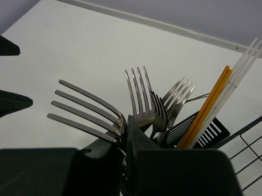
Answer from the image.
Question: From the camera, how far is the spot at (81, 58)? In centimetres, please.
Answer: 49.4

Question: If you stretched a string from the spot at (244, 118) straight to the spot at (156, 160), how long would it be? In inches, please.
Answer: 17.1

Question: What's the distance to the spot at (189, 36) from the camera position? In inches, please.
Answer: 20.6

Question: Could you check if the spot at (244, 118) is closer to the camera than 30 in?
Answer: yes

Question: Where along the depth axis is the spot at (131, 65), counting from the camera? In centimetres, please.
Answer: 46.9

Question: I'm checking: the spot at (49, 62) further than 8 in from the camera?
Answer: yes

